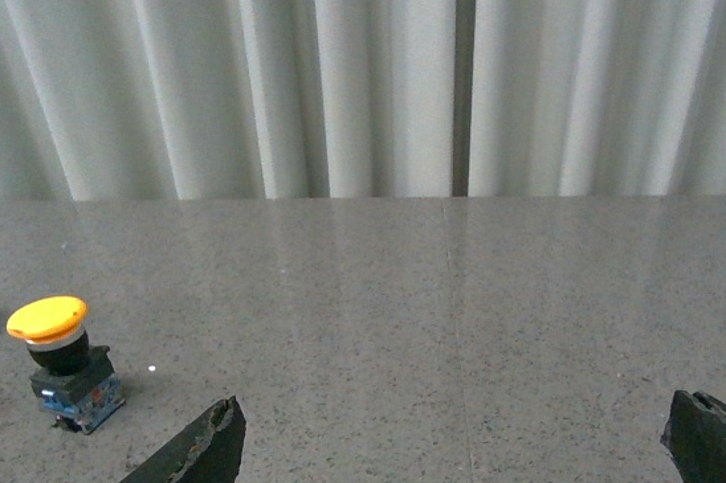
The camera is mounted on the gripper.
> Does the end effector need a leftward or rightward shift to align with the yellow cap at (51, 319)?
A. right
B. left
B
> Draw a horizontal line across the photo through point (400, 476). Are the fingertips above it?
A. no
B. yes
B
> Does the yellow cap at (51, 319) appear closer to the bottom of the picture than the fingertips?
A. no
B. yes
A
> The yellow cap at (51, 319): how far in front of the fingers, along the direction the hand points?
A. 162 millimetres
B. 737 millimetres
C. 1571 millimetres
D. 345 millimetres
A
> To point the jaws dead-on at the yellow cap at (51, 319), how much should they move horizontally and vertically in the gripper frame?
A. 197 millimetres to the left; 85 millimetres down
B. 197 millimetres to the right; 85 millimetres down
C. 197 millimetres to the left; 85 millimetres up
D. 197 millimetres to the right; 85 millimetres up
A
